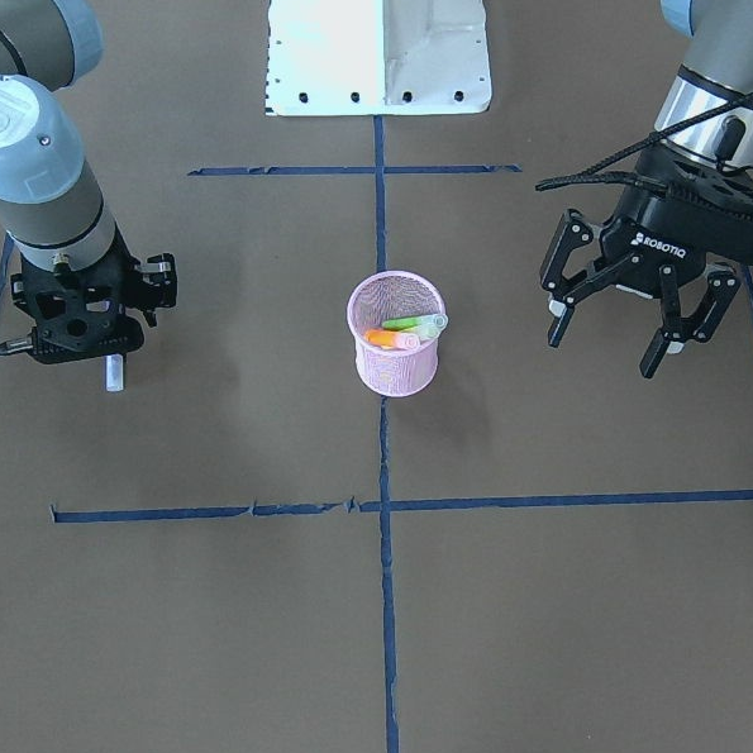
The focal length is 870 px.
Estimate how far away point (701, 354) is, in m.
0.917
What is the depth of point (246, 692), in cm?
76.0
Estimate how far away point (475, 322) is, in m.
0.920
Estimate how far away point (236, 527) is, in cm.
81.6
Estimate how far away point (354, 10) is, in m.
0.984
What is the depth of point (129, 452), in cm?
84.6
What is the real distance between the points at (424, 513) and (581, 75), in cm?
58.6
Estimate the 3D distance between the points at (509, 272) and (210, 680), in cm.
50.5
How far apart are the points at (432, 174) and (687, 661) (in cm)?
58.8
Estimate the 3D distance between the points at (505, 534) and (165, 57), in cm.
70.3
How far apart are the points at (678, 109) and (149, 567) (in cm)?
59.5
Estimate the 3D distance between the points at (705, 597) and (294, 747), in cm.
39.3
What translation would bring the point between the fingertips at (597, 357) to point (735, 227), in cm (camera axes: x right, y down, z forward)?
6.0, -7.4, -15.6
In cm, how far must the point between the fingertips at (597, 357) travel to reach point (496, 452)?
19.0
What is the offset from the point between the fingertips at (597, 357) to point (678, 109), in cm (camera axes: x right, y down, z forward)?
3.5, -16.2, -11.4
